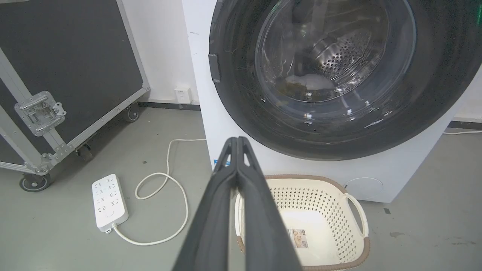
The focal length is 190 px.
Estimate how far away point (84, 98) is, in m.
0.777
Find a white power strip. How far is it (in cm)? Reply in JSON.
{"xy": [109, 203], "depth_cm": 65.7}
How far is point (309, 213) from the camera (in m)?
0.597
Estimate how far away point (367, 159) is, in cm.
50.2
